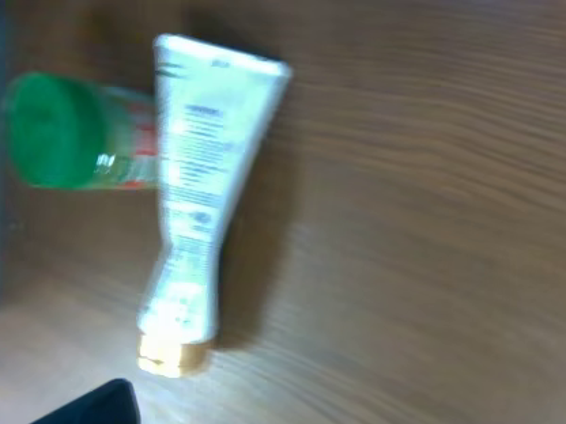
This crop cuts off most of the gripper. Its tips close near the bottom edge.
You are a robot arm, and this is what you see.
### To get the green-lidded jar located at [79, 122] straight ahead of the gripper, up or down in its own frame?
Up.

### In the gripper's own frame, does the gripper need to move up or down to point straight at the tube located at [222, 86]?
Up.

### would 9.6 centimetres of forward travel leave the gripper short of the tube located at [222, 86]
Yes.

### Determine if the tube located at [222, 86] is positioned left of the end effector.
Yes.

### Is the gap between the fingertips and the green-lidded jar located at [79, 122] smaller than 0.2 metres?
No.

